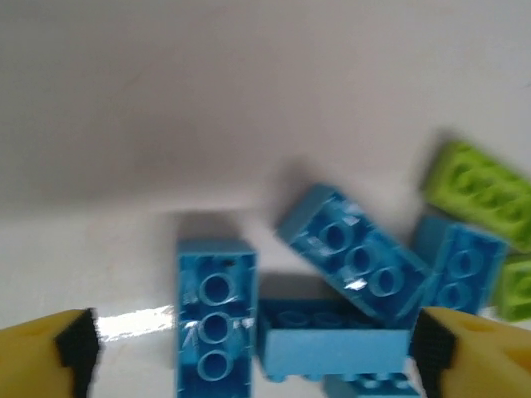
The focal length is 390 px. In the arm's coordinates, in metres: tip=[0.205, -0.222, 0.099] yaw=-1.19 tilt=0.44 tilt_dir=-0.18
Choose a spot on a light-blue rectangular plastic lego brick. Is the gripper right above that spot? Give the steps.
Light-blue rectangular plastic lego brick: at (216, 276)
Spot straight below the gripper: (213, 258)
Gap right in the image ≈ 0.002 m
Gap up in the image ≈ -0.008 m
Image right, in the arm's axes = (cos(yaw), sin(yaw)) = (cos(-1.19), sin(-1.19)) = (0.372, -0.928)
Image up, in the arm's axes = (-sin(yaw), cos(yaw)) = (0.928, 0.372)
Move = gap right × image right + gap up × image up = 0.002 × (0.372, -0.928) + (-0.008) × (0.928, 0.372) = (-0.007, -0.005) m
Goal = tip + move = (0.205, -0.222) + (-0.007, -0.005) = (0.198, -0.227) m
Distance to move = √((-0.007)² + (-0.005)²) = 0.009 m
Lined up (within 0.02 m)? 0.009 < 0.02, so yes
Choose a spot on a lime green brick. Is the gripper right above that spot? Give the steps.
Lime green brick: at (469, 184)
Spot straight below the gripper: (213, 258)
Gap right in the image ≈ 0.126 m
Gap up in the image ≈ 0.025 m
Image right, in the arm's axes = (cos(yaw), sin(yaw)) = (cos(-1.19), sin(-1.19)) = (0.372, -0.928)
Image up, in the arm's axes = (-sin(yaw), cos(yaw)) = (0.928, 0.372)
Move = gap right × image right + gap up × image up = 0.126 × (0.372, -0.928) + 0.025 × (0.928, 0.372) = (0.070, -0.108) m
Goal = tip + move = (0.205, -0.222) + (0.070, -0.108) = (0.275, -0.330) m
Distance to move = √(0.070² + (-0.108)²) = 0.129 m
Lined up (within 0.02 m)? 0.129 ≥ 0.02, so no
